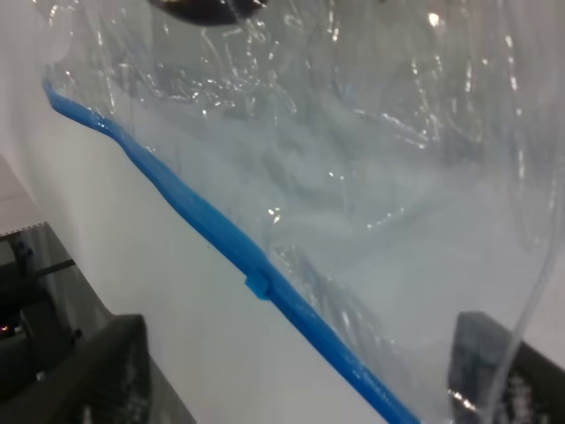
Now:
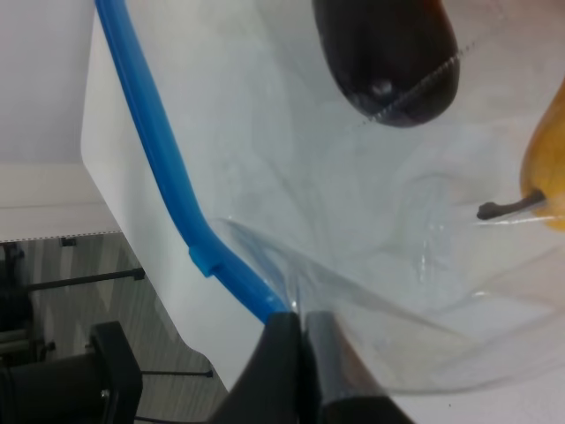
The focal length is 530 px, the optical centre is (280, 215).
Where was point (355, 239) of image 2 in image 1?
[198, 161]
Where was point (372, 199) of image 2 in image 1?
[199, 109]
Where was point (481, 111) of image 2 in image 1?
out of view
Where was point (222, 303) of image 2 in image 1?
[124, 262]
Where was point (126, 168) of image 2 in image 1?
[23, 139]
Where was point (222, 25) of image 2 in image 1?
out of view
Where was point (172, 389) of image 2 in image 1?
hidden
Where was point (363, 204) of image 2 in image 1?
[194, 118]
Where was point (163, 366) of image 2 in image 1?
hidden
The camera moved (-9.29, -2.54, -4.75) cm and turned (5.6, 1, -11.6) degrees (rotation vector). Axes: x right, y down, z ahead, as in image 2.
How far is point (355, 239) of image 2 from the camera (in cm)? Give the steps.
Same point in image 1: (198, 161)
Lens distortion: small
Corrected for the turn = (198, 161) rotated by (-5.6, -1, 11.6) degrees = (196, 196)
Shift in x = 196 - 355 = -159 px
Pixels from centre = 196 - 280 = -84 px
Depth = (focal length · move right - pixels from centre · move ahead) / shift = (530 · (-9.29) - (-84) · (-4.75)) / (-159) = (-4923.7 - 399) / (-159) = -5322.7 / (-159) = 33.5 cm
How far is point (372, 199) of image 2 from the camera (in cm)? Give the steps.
Same point in image 1: (199, 109)
Lens distortion: small
Corrected for the turn = (199, 109) rotated by (-5.6, -1, 11.6) degrees = (208, 147)
Shift in x = 208 - 372 = -164 px
Pixels from centre = 208 - 280 = -72 px
Depth = (focal length · move right - pixels from centre · move ahead) / shift = (530 · (-9.29) - (-72) · (-4.75)) / (-164) = (-4923.7 - 342) / (-164) = -5265.7 / (-164) = 32.1 cm
